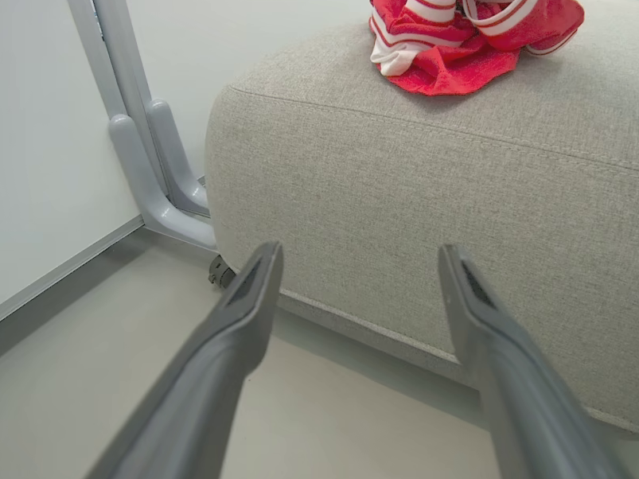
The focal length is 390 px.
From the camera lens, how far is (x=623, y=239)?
0.245m

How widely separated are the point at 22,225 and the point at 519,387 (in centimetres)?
59.2

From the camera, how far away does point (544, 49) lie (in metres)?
0.316

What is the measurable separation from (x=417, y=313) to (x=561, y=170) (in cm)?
17.3

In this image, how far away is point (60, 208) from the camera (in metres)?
0.535

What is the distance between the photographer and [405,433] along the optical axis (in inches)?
16.99

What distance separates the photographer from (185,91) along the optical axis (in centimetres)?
66.1

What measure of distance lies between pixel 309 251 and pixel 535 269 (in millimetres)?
201

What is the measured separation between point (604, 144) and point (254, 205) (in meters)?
0.300

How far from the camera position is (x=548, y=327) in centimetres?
29.4

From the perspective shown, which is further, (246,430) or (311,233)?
(246,430)

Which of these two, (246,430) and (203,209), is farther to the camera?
(203,209)

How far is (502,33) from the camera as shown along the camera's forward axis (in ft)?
0.971

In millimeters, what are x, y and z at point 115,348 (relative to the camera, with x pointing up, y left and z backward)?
(-145, 268, -532)

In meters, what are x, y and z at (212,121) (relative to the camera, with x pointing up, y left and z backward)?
(0.122, 0.110, -0.409)

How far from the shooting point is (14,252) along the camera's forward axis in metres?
0.498

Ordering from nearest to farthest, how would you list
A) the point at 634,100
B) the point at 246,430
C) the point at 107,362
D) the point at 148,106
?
the point at 634,100, the point at 246,430, the point at 107,362, the point at 148,106
